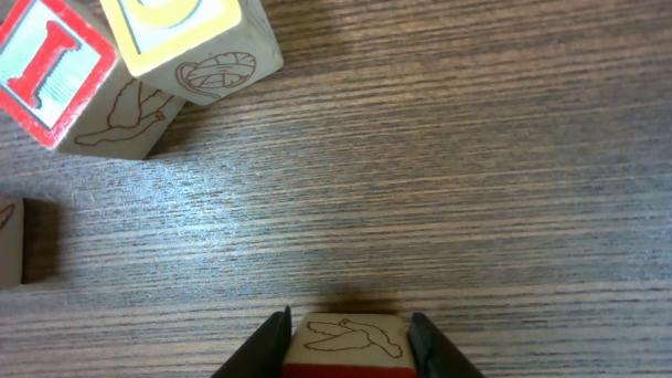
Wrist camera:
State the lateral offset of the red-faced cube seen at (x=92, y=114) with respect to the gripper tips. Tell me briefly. Roughly 6.1 cm to the left for the red-faced cube seen at (x=92, y=114).
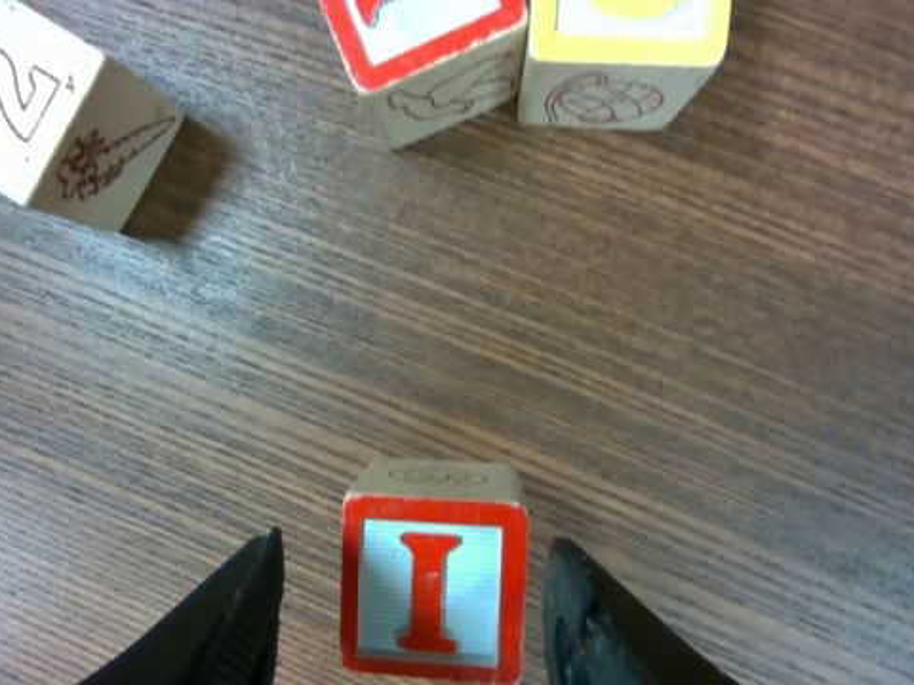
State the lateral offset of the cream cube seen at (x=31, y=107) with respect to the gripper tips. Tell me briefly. Roughly 6.5 cm to the left for the cream cube seen at (x=31, y=107).
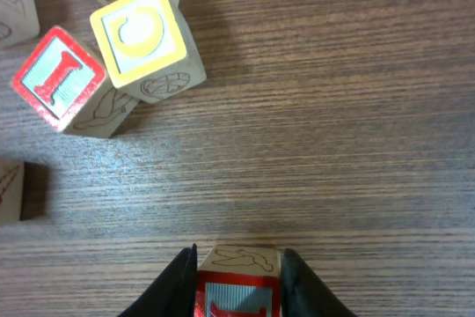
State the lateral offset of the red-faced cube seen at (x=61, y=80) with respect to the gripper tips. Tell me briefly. Roughly 6.5 cm to the left for the red-faced cube seen at (x=61, y=80).
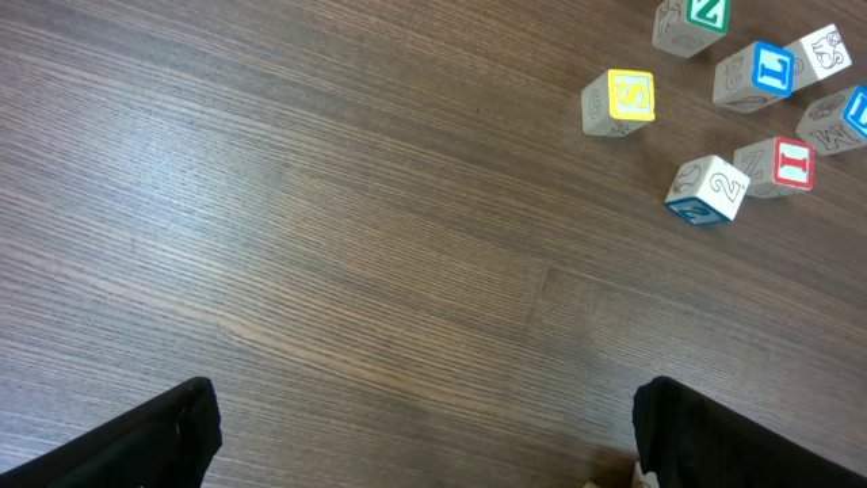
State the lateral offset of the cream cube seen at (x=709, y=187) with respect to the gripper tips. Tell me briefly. Roughly 16.3 cm to the right for the cream cube seen at (x=709, y=187).
